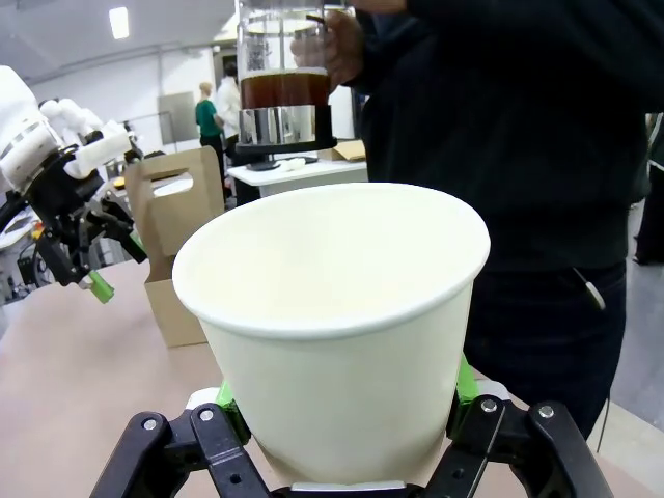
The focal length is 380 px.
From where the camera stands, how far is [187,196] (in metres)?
0.470

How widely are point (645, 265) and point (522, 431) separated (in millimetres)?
3420

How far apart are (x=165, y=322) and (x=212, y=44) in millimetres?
6432

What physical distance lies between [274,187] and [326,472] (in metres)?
1.521

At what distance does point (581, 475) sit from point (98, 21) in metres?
5.039

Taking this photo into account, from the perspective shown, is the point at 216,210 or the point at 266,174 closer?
the point at 216,210

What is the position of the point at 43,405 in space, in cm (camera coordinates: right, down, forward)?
(-34.0, 17.3, 32.6)

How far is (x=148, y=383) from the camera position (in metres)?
0.371

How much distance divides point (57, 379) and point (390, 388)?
1.599 ft

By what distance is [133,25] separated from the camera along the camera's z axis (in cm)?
371.0

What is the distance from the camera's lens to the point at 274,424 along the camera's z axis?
0.282ft

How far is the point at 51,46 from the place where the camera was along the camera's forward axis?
324.6cm

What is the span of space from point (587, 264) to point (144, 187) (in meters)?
0.511

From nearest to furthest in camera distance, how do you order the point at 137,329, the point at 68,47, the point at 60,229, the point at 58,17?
the point at 60,229, the point at 137,329, the point at 58,17, the point at 68,47

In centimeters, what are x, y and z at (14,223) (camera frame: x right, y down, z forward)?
(-225.1, -24.6, 198.5)

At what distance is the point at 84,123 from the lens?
1783 millimetres

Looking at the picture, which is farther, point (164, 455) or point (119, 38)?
point (119, 38)

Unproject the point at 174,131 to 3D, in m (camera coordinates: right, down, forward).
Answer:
(-2.508, -2.028, 5.457)

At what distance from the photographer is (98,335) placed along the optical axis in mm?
472

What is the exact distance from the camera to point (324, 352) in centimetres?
6.8

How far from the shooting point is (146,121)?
5.229m

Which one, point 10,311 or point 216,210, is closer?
point 216,210

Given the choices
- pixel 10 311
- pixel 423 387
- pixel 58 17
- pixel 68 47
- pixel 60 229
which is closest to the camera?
pixel 423 387
